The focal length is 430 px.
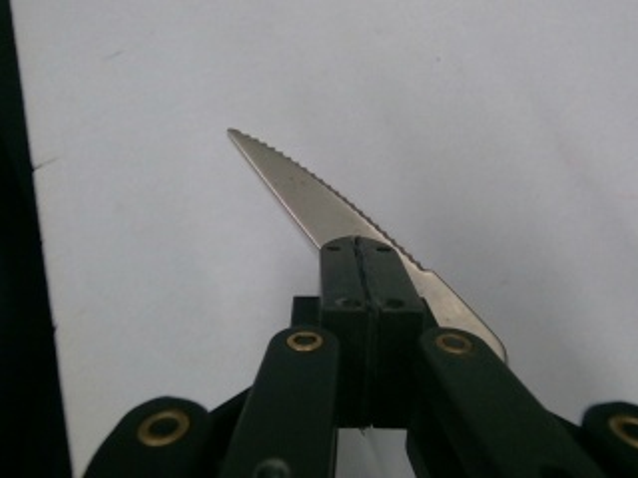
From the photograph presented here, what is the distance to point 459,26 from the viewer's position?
144mm

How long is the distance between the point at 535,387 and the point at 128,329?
0.330 ft

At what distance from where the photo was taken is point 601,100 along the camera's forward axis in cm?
13.2

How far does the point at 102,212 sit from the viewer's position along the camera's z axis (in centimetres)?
12.2

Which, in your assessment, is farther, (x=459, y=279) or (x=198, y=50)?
(x=198, y=50)

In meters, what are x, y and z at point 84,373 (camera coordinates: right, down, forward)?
(-0.058, 0.033, 0.105)

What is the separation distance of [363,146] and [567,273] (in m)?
0.07

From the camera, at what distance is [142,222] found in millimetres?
120

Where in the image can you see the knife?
(296, 190)

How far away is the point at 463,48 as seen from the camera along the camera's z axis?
0.14 metres

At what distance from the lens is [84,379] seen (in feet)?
0.34

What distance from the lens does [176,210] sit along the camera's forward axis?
0.12 m

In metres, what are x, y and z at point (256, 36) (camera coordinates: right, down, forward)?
(-0.021, -0.068, 0.144)

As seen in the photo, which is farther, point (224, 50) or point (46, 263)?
point (224, 50)

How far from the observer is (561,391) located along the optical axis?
0.337 feet

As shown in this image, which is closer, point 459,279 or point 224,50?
point 459,279

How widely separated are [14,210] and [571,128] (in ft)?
0.74

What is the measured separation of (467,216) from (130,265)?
0.303 ft
